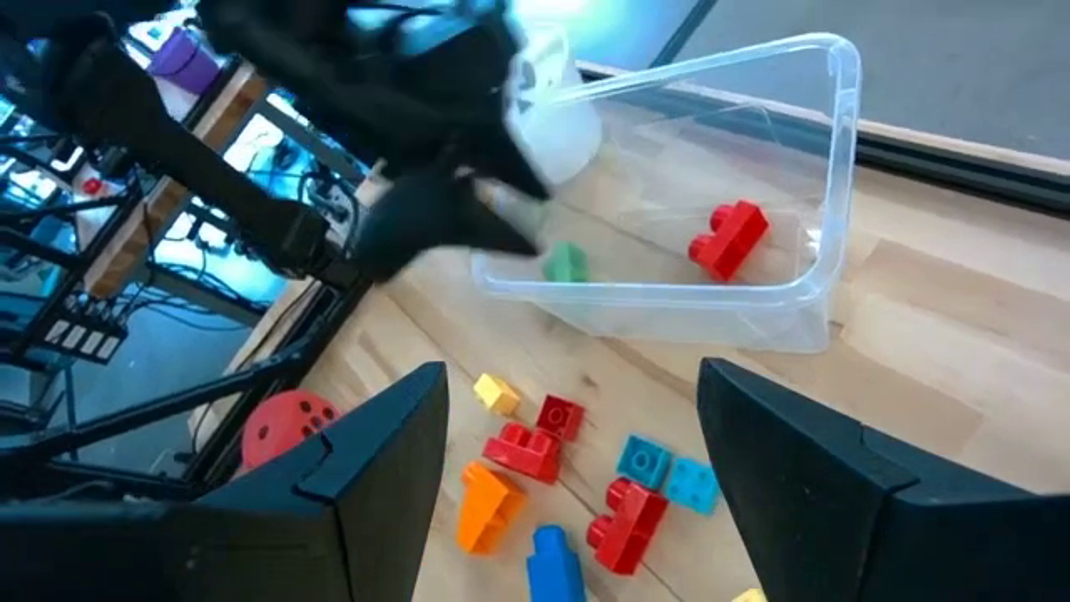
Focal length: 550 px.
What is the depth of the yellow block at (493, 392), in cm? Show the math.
Actual span ≈ 4.5 cm
Edges: (479, 377), (512, 411)
Span in the image = √((512 − 479)² + (411 − 377)²) = 47 px
Distance from the camera = focal length × actual span / span in the image = 550 × 4.5 / 47 = 52.7 cm
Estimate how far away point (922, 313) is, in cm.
37.7
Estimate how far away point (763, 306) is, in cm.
29.6
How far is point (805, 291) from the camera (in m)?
0.285
